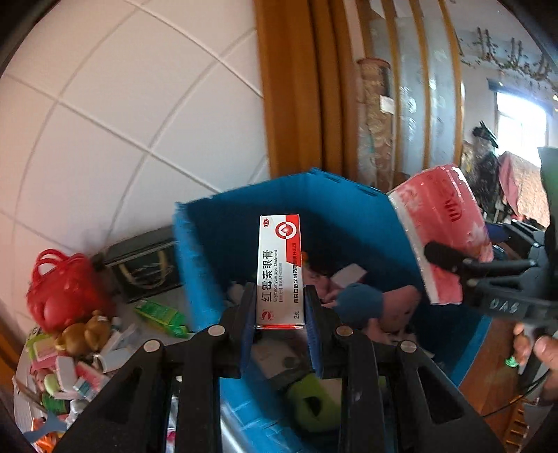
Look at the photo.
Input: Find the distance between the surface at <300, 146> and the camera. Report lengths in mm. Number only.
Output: 788
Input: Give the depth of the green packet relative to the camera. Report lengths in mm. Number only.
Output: 468
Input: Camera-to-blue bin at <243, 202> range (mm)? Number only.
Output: 541
